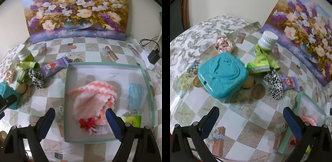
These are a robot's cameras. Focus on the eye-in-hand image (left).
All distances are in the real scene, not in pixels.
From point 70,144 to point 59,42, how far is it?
0.447 m

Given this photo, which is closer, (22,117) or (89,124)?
(89,124)

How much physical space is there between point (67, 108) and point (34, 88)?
0.148 meters

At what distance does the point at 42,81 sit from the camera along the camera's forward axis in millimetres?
225

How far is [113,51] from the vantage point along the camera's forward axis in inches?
12.32

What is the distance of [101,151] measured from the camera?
13.8cm

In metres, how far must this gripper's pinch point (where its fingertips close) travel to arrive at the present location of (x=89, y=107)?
0.065

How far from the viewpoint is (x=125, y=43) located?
362mm

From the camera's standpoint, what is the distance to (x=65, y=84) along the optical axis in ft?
0.679

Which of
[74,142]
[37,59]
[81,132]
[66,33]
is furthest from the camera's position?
[66,33]

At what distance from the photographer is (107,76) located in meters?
0.249

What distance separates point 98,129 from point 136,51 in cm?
43.4

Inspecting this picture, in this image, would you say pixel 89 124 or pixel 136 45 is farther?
pixel 136 45

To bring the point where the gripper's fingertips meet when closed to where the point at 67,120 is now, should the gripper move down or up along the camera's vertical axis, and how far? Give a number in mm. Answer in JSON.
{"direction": "down", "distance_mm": 59}

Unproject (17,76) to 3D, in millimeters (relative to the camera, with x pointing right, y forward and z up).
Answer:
(-301, 275, 29)

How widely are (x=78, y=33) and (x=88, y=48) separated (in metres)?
0.137

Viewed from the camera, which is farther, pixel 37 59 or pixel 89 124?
pixel 37 59

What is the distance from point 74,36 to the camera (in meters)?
0.384

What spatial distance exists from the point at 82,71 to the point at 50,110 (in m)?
0.185

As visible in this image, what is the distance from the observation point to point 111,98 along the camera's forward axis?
0.173 metres

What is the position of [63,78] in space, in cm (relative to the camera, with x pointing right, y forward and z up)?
(-5.9, 25.4, 0.8)

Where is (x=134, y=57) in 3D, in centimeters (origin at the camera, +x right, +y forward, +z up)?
(26.5, 30.0, 12.4)

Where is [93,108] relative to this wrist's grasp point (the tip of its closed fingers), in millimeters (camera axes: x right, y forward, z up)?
(32, 52, -18)

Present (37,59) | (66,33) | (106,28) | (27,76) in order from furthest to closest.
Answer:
(66,33) → (106,28) → (37,59) → (27,76)

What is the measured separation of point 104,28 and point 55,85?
38.2 centimetres

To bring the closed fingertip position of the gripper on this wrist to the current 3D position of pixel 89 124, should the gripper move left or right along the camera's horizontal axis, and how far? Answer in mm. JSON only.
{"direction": "right", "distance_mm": 20}

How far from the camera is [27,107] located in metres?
0.207
